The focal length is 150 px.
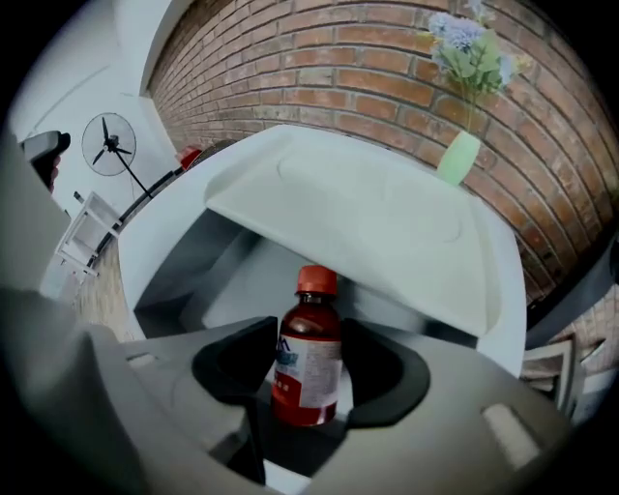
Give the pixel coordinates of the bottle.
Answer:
[311, 361]

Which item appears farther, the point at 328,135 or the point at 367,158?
the point at 328,135

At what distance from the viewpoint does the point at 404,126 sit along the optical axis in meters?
0.26

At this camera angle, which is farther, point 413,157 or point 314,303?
point 413,157

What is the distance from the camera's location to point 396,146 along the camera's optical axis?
12.09 inches

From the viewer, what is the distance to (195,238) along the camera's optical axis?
11.6 cm

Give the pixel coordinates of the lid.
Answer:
[358, 214]

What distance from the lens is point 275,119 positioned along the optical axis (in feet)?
1.45

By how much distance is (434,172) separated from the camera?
27.6 cm

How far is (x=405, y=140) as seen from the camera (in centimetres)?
28.0

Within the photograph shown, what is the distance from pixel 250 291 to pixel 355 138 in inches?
18.13

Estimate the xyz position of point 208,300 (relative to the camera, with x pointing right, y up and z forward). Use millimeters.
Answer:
(-112, -59, 136)

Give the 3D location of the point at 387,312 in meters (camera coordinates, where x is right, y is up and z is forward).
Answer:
(0.074, -0.064, 0.125)

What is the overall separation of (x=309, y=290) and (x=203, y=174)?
366 millimetres

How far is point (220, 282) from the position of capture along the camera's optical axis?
14.6 cm

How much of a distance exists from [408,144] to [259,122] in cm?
56.9

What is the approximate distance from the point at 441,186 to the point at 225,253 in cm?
40.0

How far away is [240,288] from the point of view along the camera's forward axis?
0.14m

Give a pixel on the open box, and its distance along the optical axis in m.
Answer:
(185, 260), 0.112 m
